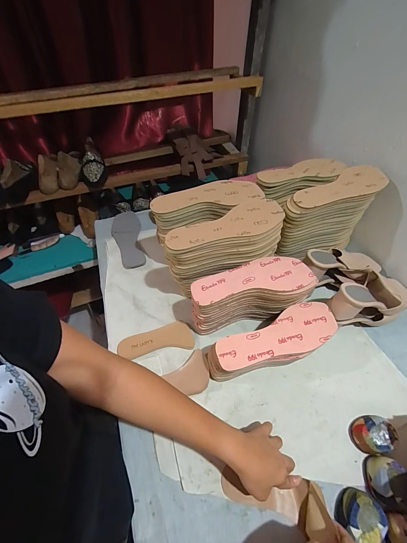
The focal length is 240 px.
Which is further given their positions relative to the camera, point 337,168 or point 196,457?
point 337,168

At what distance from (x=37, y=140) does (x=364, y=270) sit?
1116 millimetres

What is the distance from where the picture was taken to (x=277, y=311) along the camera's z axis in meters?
0.49

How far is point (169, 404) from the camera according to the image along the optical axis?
11.86 inches

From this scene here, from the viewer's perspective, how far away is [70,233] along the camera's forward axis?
936 millimetres

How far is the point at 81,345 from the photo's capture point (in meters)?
0.26

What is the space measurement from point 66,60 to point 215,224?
0.78 m

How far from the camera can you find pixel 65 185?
768 millimetres

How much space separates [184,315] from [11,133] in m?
0.89

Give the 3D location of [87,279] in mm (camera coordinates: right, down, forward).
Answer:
(-603, 42, 1234)

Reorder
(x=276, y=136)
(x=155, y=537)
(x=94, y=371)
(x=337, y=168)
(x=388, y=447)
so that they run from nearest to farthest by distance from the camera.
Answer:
(x=94, y=371), (x=155, y=537), (x=388, y=447), (x=337, y=168), (x=276, y=136)

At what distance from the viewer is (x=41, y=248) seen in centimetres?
88.8

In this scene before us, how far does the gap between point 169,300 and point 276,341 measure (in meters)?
0.27

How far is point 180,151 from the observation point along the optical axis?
941 mm

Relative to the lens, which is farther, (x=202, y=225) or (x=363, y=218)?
(x=363, y=218)

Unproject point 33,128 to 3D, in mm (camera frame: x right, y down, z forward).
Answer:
(-600, -504, 836)

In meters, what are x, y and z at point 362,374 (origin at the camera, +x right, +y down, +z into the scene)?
(0.319, 0.205, 0.473)

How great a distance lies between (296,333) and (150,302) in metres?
0.33

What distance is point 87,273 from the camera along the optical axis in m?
1.23

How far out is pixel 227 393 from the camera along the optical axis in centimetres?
45.4

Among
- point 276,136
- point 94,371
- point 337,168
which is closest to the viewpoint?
point 94,371

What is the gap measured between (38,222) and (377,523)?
1.20 meters

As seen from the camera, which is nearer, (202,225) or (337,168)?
(202,225)
